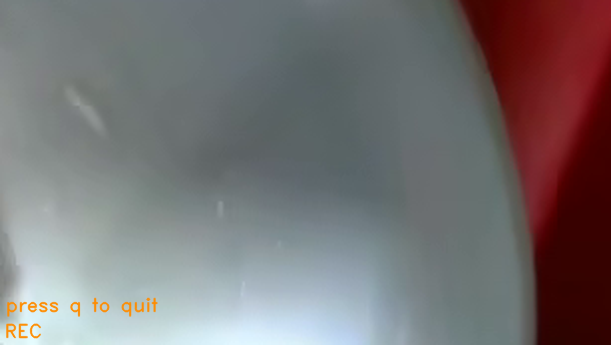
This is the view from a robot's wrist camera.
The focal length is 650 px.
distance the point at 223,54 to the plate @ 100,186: 1.2 inches
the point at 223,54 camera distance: 3.4 inches
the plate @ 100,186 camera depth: 3.8 inches
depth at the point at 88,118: 3.7 inches
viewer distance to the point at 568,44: 3.3 inches
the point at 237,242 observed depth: 3.9 inches
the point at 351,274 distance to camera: 3.8 inches
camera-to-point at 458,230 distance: 3.7 inches
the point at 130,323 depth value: 4.1 inches
